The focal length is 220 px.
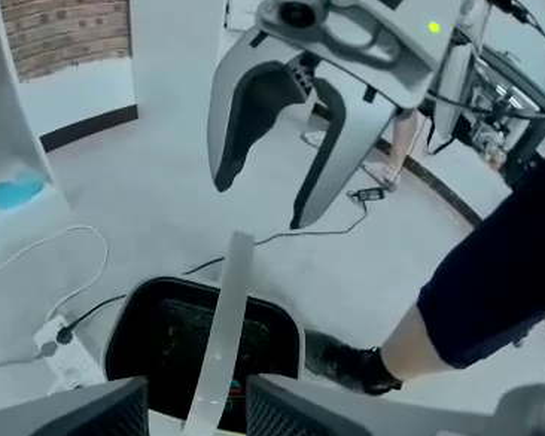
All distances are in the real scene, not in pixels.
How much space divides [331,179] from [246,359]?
321 millimetres

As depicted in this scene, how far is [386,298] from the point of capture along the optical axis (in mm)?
730

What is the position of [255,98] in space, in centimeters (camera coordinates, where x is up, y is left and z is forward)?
(8.4, 0.8, 15.6)

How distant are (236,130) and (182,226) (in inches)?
22.47

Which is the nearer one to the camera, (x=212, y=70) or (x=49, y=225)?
(x=49, y=225)

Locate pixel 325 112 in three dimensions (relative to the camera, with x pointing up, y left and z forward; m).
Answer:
(0.837, -0.443, 1.843)

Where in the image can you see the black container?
(200, 340)

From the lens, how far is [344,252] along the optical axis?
809 millimetres

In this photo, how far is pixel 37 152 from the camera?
1.385ft

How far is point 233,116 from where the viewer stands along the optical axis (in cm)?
14.7

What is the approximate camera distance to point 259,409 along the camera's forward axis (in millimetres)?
84

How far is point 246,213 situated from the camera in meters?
0.787

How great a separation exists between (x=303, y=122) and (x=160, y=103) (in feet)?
3.234

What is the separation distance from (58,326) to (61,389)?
0.482 ft

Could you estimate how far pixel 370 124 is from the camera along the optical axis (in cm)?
12.9

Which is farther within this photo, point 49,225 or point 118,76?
point 118,76

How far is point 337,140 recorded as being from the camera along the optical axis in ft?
0.443

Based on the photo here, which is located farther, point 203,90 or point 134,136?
point 134,136
